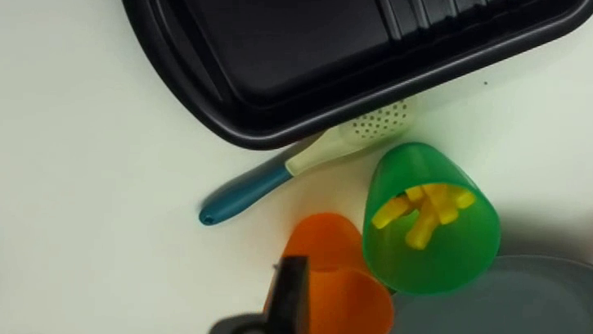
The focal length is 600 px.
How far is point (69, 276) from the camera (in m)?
0.432
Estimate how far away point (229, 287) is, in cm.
44.5
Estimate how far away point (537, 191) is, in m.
0.419
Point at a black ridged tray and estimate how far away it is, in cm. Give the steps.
Position in the image: (285, 11)
Endpoints: (132, 28), (576, 28)
Span in pixels = 576 − 132 = 444 px
Real span ≈ 24.0 cm
Depth = focal length × real span / span in pixels = 600 × 24.0 / 444 = 32.4 cm
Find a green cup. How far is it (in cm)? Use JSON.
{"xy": [433, 230], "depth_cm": 38.4}
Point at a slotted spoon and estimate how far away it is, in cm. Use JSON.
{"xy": [259, 186], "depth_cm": 39.0}
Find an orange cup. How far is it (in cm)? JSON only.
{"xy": [338, 304], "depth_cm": 41.5}
